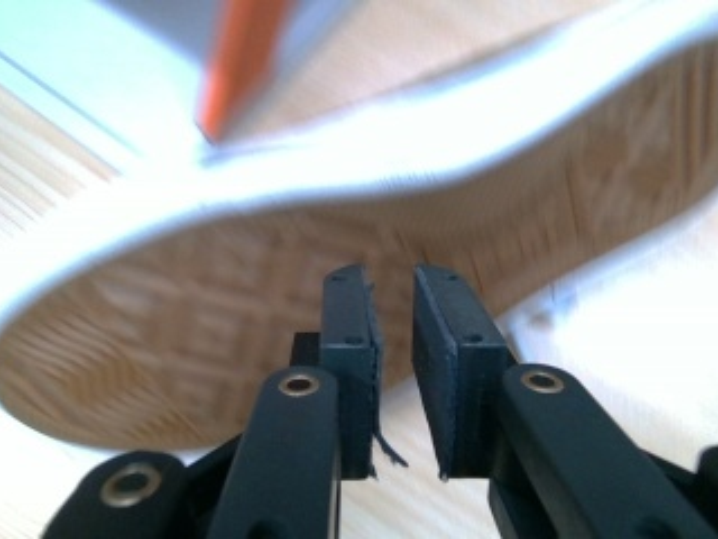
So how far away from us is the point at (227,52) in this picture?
161mm
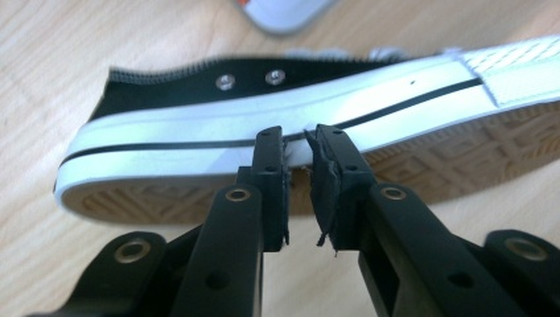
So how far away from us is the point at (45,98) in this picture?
180mm
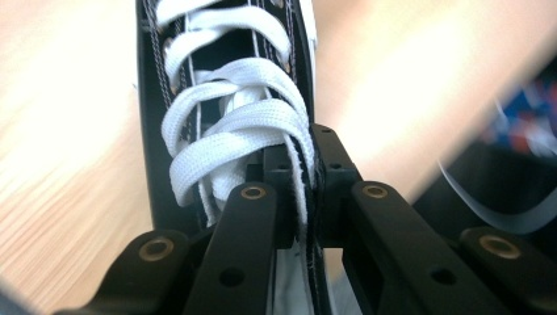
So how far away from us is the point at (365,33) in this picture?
210mm
